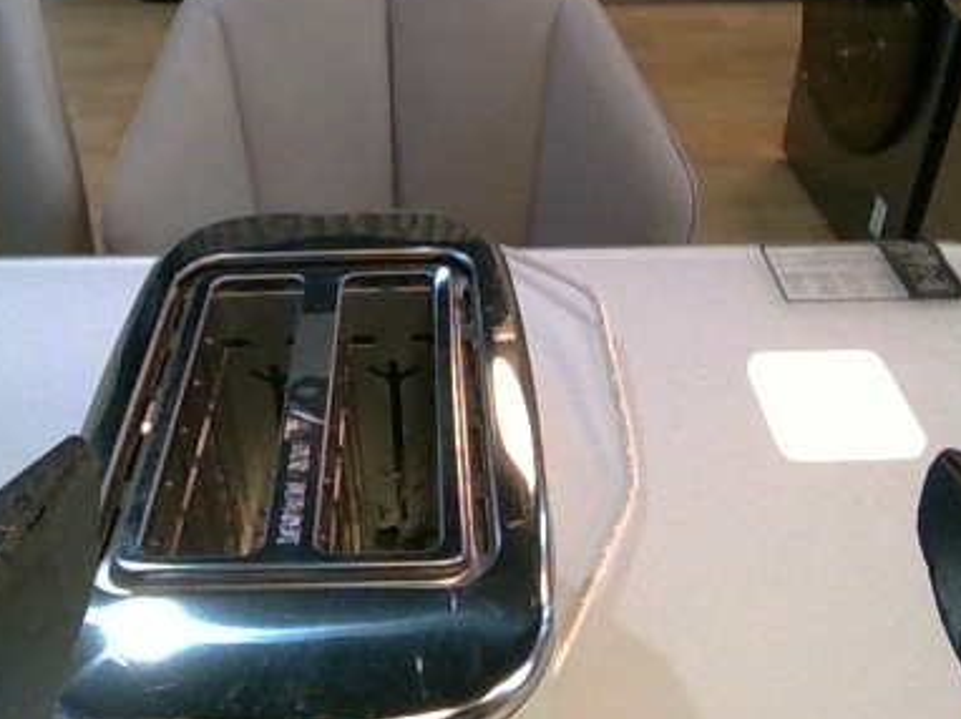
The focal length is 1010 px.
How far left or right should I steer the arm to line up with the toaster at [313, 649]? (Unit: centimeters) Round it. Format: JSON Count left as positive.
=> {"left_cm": 4}
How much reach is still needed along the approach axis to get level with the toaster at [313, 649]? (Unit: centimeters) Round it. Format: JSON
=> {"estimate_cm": 10}
